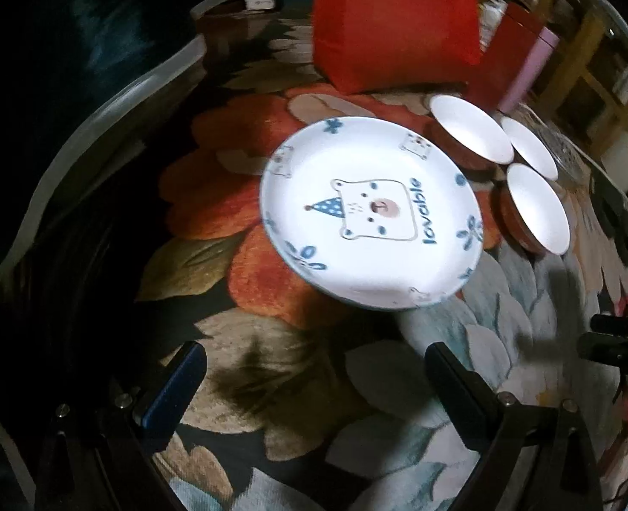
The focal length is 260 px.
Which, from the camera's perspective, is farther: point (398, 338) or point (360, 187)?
point (360, 187)

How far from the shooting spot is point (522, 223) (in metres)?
0.193

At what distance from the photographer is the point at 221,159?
0.809 feet

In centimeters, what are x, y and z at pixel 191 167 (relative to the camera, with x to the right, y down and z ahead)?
(-12.6, -9.2, 24.0)

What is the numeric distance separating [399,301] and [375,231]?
0.069m

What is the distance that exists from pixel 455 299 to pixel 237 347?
7.35 inches

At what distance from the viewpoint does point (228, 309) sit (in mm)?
191

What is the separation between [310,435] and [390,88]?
0.433 meters

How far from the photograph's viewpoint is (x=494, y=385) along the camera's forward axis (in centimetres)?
17.6

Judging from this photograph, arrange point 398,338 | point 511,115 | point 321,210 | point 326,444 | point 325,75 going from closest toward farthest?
point 326,444
point 398,338
point 321,210
point 325,75
point 511,115

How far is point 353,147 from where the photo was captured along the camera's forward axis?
24.1 centimetres

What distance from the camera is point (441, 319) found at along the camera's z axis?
199 millimetres

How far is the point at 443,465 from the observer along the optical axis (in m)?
0.147

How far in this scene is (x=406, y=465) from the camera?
149mm

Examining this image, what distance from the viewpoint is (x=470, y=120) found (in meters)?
0.262

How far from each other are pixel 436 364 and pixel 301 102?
1.044 ft

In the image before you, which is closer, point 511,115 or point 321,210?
point 321,210

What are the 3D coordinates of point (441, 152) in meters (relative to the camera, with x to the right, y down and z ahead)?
(0.123, -0.102, 0.222)

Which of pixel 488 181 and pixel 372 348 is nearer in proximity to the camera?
pixel 372 348

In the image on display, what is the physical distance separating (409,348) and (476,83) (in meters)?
0.409

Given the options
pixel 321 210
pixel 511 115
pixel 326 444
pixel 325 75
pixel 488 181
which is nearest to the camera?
pixel 326 444

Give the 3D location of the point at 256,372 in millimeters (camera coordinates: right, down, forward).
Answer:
(-42, 84, 175)

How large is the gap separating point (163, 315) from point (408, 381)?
20.2 cm
